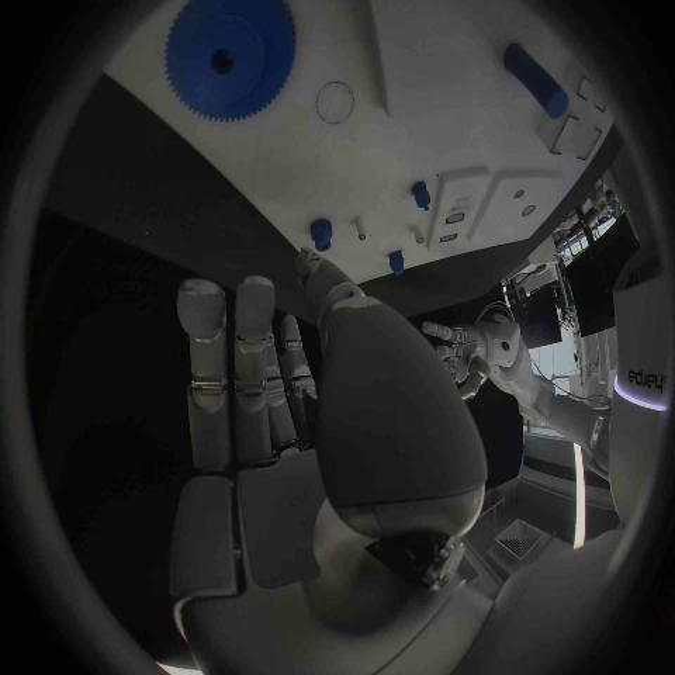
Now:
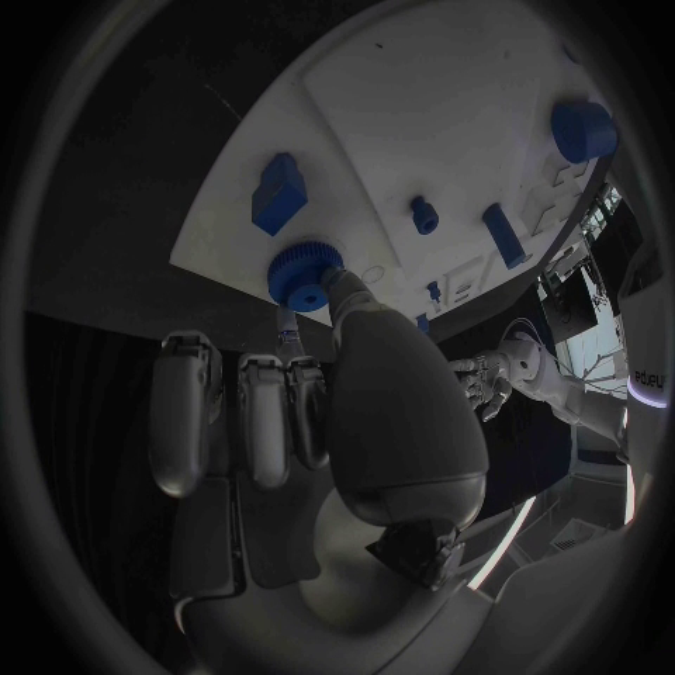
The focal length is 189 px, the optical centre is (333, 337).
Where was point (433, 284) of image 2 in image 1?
[421, 185]
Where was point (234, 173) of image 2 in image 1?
out of view
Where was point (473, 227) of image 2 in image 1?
[492, 69]
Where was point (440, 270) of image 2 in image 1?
[434, 163]
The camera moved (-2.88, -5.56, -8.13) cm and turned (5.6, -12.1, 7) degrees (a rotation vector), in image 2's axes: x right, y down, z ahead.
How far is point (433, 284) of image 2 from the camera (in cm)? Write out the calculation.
Match in image 1: (421, 185)
Lens distortion: too large to triangulate
Estimated depth ≈ 21.2 cm
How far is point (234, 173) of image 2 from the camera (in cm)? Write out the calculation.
Match in image 1: out of view, so can't triangulate
Estimated depth ≈ 6.8 cm
